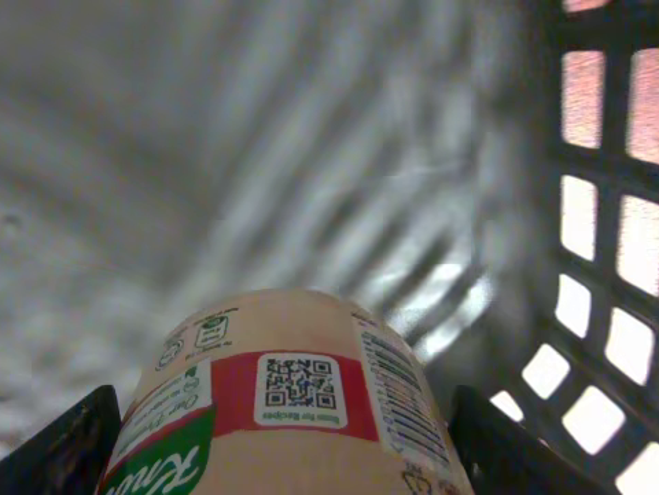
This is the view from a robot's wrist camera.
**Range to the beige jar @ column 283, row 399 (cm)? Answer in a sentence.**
Measured from the camera, the beige jar @ column 283, row 399 is 6.3 cm away.

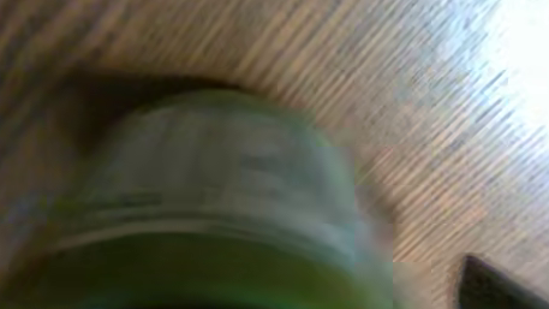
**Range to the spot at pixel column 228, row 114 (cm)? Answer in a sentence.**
Measured from the camera, the spot at pixel column 228, row 114 is 8.2 cm away.

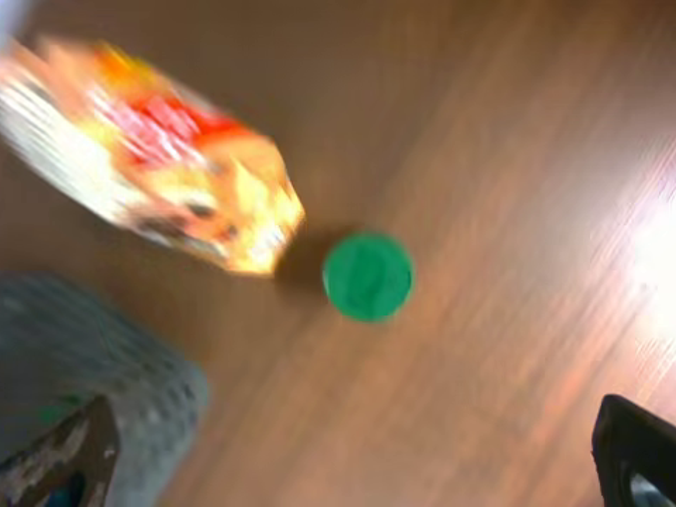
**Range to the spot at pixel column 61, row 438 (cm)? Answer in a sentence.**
Measured from the camera, the spot at pixel column 61, row 438 is 7.5 cm away.

